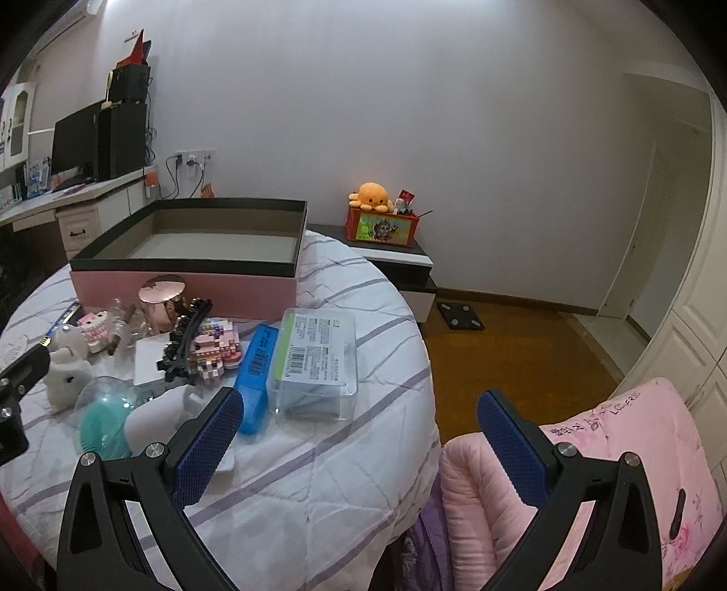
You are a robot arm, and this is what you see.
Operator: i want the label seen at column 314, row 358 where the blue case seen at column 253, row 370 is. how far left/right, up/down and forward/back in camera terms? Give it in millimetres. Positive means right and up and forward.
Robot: -45, -11, 1
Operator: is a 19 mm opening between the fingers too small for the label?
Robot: yes
